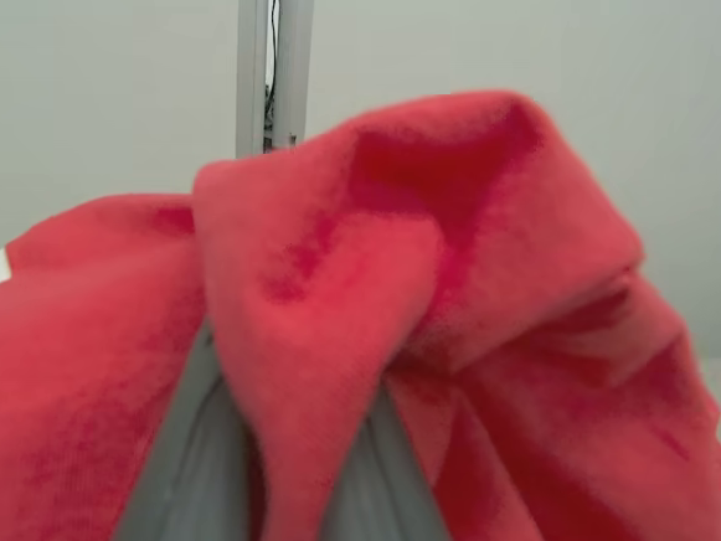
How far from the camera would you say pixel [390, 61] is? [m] roughly 0.663m
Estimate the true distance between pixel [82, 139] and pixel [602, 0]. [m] roughly 0.605m
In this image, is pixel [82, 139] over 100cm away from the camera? no
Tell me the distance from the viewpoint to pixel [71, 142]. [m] roughly 0.583m
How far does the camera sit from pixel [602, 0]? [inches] roughly 28.1in
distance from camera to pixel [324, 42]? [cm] roughly 63.0cm
